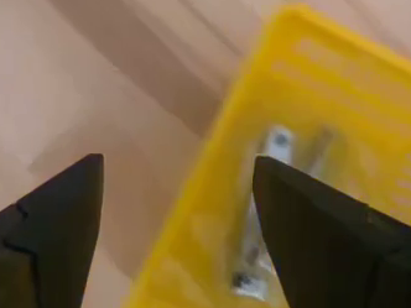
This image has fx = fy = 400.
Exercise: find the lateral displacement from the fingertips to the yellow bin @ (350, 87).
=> Something like 3.1 inches to the right.
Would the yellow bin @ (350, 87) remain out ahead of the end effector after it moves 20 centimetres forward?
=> no
